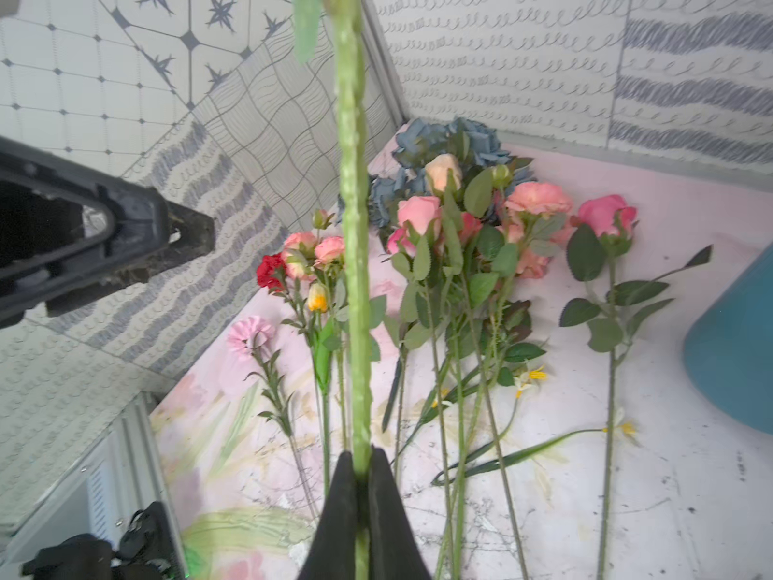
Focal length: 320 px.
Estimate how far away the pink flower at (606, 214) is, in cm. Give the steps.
Physical span ~ 3.9 cm
Opposite edges: (606, 233), (607, 196)
Span in the image = sqrt((607 - 606)**2 + (233 - 196)**2) = 37 px
Depth = focal length * physical span / span in the image = 320 * 3.9 / 37 = 33.7 cm
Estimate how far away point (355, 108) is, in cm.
6.2
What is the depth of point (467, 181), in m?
0.417
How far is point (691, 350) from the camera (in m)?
0.269
